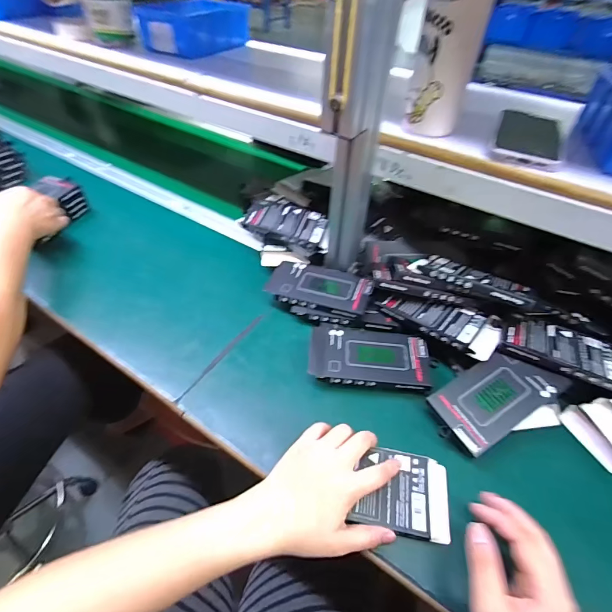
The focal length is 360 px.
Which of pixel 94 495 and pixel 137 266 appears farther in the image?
pixel 94 495

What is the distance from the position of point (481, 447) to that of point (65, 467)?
1099 mm

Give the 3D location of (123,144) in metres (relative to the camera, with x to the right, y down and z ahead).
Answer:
(-0.700, -0.620, 1.366)

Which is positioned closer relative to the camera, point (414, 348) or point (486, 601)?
point (486, 601)

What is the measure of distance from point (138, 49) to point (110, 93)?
66.1cm

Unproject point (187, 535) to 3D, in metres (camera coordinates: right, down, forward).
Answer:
(-0.098, 0.190, 0.294)

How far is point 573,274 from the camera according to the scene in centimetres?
48.1

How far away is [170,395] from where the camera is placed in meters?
0.441

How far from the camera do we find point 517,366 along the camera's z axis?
0.428 metres

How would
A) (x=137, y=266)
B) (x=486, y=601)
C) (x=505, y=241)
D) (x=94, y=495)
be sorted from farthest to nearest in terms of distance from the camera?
(x=94, y=495) > (x=137, y=266) > (x=505, y=241) > (x=486, y=601)

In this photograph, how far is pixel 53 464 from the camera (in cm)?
97.8

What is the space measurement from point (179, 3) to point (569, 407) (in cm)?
92.8

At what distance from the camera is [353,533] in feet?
1.055

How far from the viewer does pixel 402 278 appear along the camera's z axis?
0.479 metres

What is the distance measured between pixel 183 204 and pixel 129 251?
0.163 metres

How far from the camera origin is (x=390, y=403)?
17.13 inches

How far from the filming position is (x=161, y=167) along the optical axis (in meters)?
1.433

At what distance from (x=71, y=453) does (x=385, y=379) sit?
1.007 metres

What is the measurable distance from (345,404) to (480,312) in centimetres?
22.0

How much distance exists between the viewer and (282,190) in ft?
2.169

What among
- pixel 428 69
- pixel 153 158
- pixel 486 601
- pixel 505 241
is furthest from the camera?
pixel 153 158

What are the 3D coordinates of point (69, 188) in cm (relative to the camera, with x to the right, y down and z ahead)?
(-43.9, -21.8, 65.9)

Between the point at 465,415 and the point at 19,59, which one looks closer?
the point at 465,415
